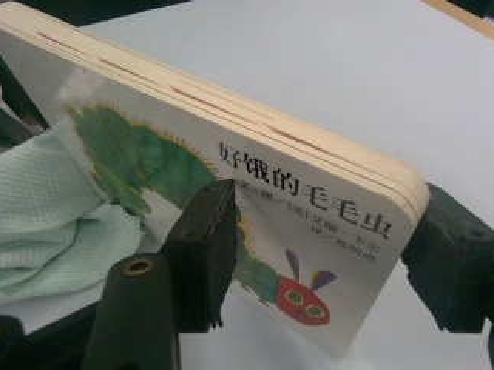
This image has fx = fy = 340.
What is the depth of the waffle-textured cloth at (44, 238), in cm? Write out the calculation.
Actual span ≈ 8.3 cm
Opposite edges: (25, 143), (55, 291)
Apparent span = sqrt((55 - 25)^2 + (291 - 143)^2) = 151 px
Depth = focal length * actual span / apparent span = 340 * 8.3 / 151 = 18.7 cm
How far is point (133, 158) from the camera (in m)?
0.134
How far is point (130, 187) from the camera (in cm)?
17.0
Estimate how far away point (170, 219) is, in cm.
16.9
